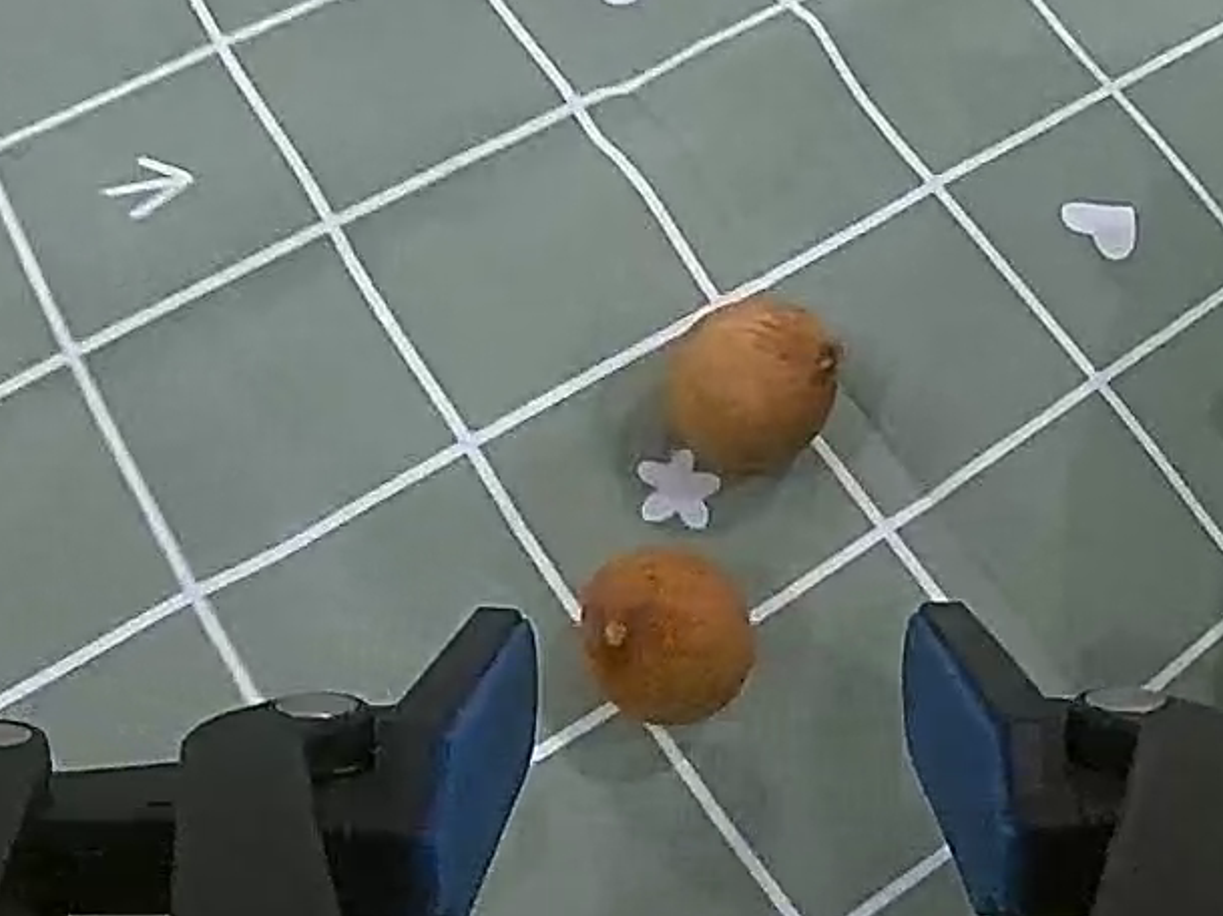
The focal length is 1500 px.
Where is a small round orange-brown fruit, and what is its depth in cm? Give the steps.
Location: (659, 615)
Opposite edges: (640, 550), (696, 720)
Size in the image = sqrt((696 - 640)^2 + (720 - 550)^2) = 179 px
Physical size ≈ 2.6 cm
Distance = focal length * physical size / size in the image = 1500 * 2.6 / 179 = 21.8 cm
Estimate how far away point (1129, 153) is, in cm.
28.7
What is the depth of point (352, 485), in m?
0.229
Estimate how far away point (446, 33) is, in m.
0.275
